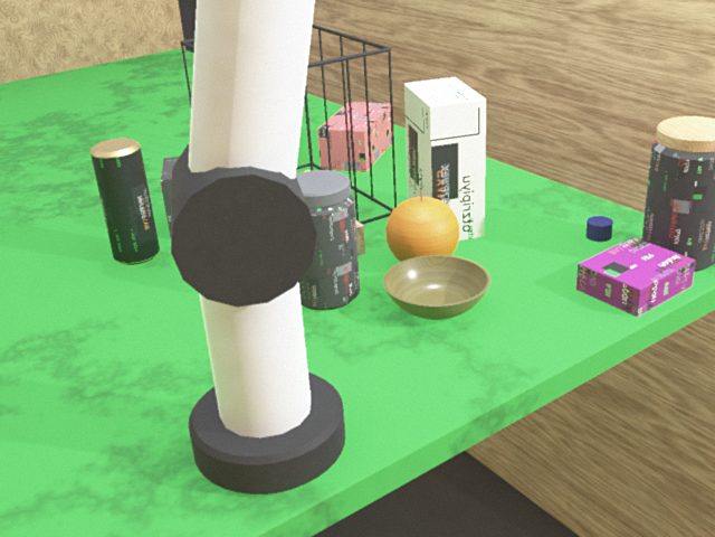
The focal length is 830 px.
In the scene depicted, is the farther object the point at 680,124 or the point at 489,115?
the point at 489,115

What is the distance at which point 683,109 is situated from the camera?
3.989 ft

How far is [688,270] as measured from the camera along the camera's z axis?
80.1 centimetres

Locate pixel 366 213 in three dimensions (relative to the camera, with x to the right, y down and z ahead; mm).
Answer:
(12, -68, 1024)

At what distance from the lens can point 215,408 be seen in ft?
2.062

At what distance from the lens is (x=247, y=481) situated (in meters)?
0.583

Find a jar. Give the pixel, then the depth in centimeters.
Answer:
(333, 242), 78.0 centimeters

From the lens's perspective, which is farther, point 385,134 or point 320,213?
point 385,134

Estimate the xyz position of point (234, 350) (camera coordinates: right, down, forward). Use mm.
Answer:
(-84, 56, 563)

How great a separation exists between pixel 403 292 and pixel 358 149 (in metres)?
0.367

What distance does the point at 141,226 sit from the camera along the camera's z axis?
915 millimetres

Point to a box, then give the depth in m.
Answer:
(447, 149), 0.885 m

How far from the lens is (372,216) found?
3.326ft

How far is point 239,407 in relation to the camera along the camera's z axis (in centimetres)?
58.6

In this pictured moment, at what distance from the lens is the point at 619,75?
129.0 cm

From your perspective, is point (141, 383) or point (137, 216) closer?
point (141, 383)

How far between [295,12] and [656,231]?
50.7cm

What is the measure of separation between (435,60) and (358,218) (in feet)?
2.489

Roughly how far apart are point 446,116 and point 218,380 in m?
0.416
